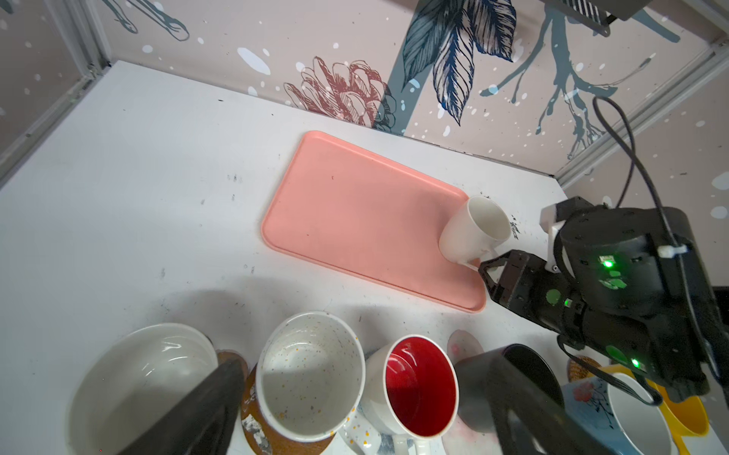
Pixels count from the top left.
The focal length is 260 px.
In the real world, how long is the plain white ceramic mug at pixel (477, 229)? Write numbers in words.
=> Twelve centimetres
